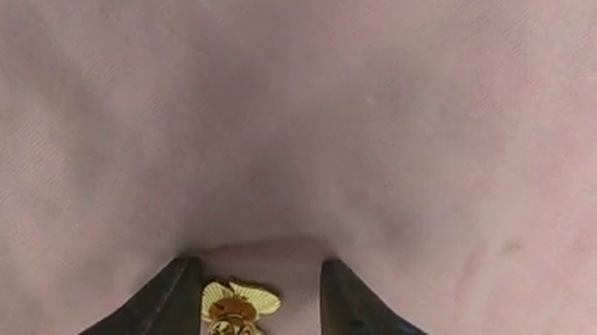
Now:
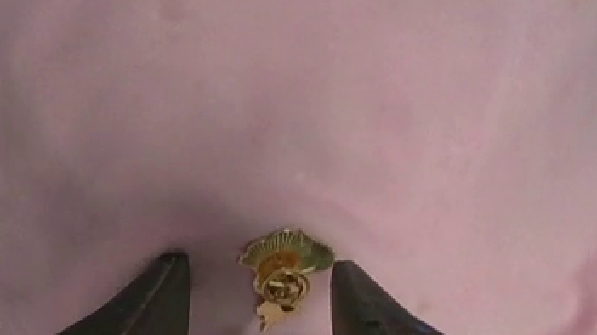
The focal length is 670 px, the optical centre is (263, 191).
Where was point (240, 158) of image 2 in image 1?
[290, 83]
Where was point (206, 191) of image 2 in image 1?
[247, 118]
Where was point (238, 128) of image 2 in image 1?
[288, 46]
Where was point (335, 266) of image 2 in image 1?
on the gripper
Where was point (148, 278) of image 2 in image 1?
on the gripper
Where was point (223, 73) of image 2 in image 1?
out of view
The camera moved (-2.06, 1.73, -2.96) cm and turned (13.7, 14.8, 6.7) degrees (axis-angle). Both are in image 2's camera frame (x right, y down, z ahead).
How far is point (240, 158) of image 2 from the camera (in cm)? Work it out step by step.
Same point in image 1: (290, 83)
Lens distortion: small
Corrected for the turn = (290, 83) rotated by (-13.7, -14.8, -6.7) degrees = (111, 252)
Disparity in x = 111 - 240 = -129 px
Pixels from centre = 111 - 263 = -152 px
Depth = (focal length · move right - pixels from centre · move ahead) / disparity = (670 · (-2.06) - (-152) · (-2.96)) / (-129) = (-1380.2 - 449.92) / (-129) = -1830.12 / (-129) = 14.2 cm
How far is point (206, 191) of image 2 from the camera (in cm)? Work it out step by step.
Same point in image 1: (247, 118)
Lens distortion: small
Corrected for the turn = (247, 118) rotated by (-13.7, -14.8, -6.7) degrees = (69, 293)
Disparity in x = 69 - 206 = -137 px
Pixels from centre = 69 - 263 = -194 px
Depth = (focal length · move right - pixels from centre · move ahead) / disparity = (670 · (-2.06) - (-194) · (-2.96)) / (-137) = (-1380.2 - 574.24) / (-137) = -1954.44 / (-137) = 14.3 cm
